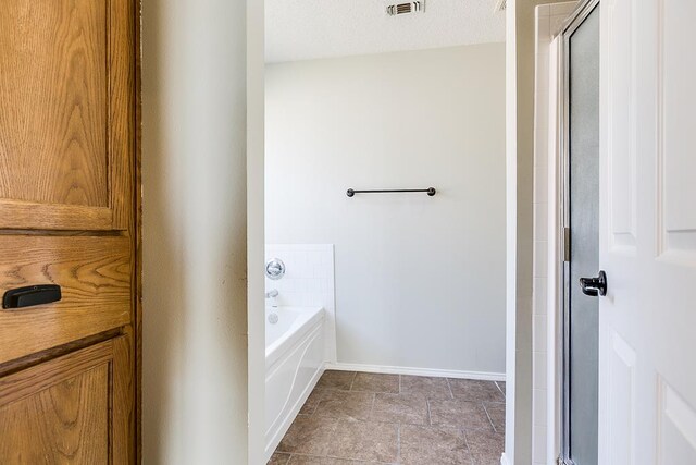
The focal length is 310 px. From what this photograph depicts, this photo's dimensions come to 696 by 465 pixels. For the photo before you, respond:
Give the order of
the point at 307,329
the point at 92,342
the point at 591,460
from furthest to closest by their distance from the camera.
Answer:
the point at 307,329 > the point at 591,460 > the point at 92,342

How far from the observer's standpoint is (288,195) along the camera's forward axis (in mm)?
2711

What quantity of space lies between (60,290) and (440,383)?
2435mm

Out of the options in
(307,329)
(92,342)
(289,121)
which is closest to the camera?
(92,342)

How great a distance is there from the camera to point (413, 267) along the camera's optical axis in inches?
99.3

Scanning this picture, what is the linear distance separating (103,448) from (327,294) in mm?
2072

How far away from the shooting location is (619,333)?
2.65ft

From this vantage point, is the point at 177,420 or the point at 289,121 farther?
the point at 289,121

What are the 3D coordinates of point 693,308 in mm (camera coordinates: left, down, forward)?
(-562, 124, 501)

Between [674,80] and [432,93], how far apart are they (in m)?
2.09

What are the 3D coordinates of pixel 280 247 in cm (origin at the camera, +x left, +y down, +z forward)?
(60, 13, 271)

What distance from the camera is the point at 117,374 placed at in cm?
62

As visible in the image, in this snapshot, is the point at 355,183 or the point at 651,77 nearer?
the point at 651,77

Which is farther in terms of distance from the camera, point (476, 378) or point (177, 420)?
point (476, 378)

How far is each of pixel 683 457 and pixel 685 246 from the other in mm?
361

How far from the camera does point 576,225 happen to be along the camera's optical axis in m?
1.24

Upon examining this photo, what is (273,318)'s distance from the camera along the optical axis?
2617 millimetres

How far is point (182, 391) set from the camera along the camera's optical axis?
68 centimetres

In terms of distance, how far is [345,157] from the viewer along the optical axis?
262 cm

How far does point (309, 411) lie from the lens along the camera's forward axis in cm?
200

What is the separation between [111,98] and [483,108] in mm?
2460

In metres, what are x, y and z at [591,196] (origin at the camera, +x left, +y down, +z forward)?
(-0.91, -0.13, 1.15)

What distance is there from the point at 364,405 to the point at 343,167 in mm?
1807
